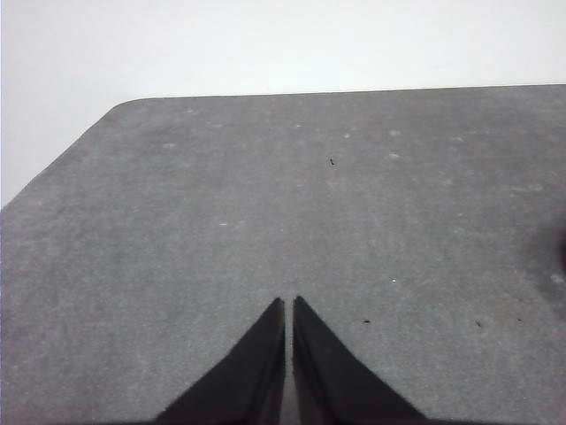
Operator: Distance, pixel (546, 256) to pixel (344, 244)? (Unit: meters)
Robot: 0.160 m
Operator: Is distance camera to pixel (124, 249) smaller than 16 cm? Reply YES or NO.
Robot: NO
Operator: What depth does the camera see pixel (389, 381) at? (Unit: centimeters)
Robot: 23.3 cm
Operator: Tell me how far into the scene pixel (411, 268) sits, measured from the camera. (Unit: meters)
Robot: 0.314 m
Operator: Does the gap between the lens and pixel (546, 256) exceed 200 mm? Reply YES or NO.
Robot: YES
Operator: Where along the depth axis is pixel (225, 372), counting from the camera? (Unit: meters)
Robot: 0.081 m
